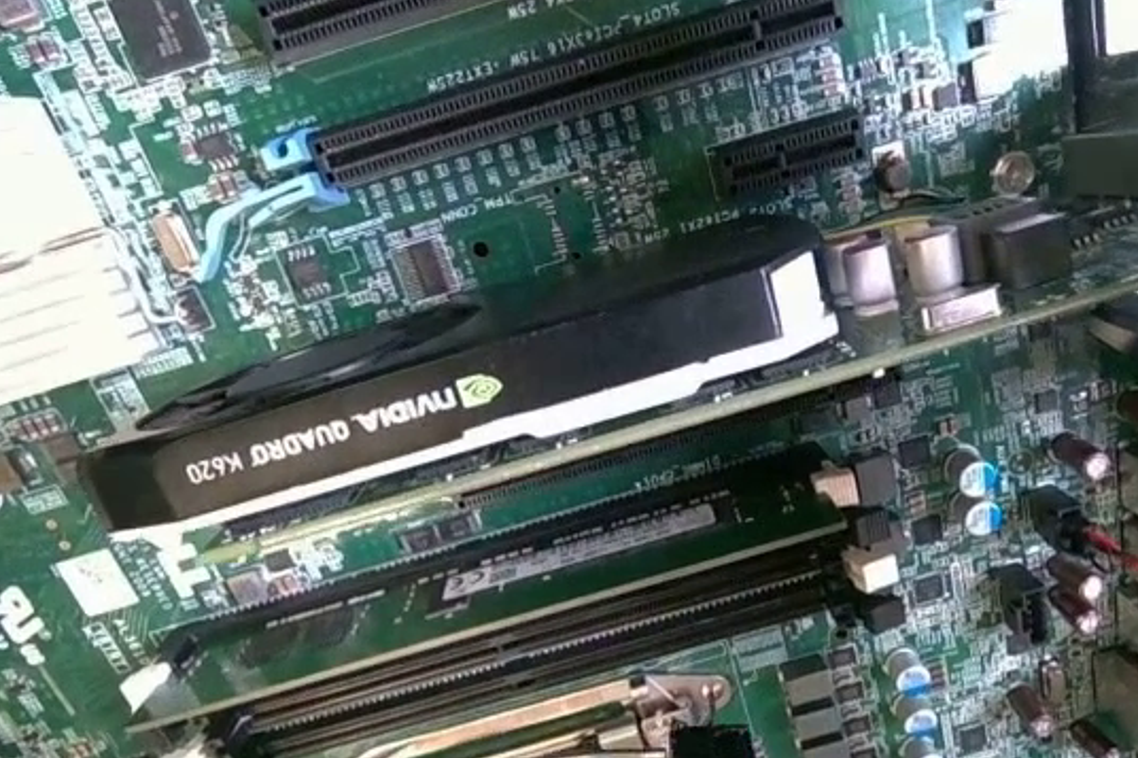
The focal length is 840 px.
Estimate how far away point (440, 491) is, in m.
0.094
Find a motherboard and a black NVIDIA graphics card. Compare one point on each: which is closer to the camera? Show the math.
Motherboard: at (266, 669), depth ~ 15.4 cm
Black NVIDIA graphics card: at (614, 336), depth ~ 9.1 cm
Comparison: 9.1 < 15.4
Answer: black NVIDIA graphics card
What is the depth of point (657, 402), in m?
0.094
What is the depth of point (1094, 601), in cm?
19.4
